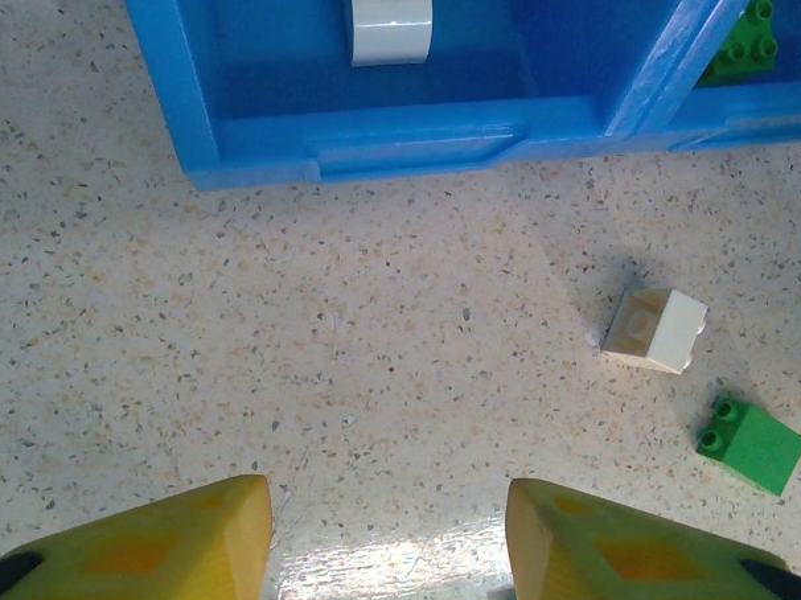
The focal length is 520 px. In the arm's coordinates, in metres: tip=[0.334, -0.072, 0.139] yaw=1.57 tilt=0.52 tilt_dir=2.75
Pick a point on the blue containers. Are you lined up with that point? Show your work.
Blue containers: pixel (354, 139)
Going straight down, the gripper lands at: (325, 398)
Gap right in the picture: about 0.004 m
Gap up in the picture: about 0.091 m
Picture right, in the arm's axes = (cos(yaw), sin(yaw)) = (cos(1.57), sin(1.57)) = (0.001, 1.000)
Picture up, in the arm's axes = (-sin(yaw), cos(yaw)) = (-1.000, 0.001)
Move = gap right * picture right + gap up * picture up = 0.004 * (0.001, 1.000) + 0.091 * (-1.000, 0.001) = (-0.091, 0.004) m
Goal = tip + move = (0.334, -0.072) + (-0.091, 0.004) = (0.243, -0.068) m
Length of the move = sqrt((-0.091)^2 + 0.004^2) = 0.091 m
Lined up (within 0.02 m)? 0.091 >= 0.02, so no
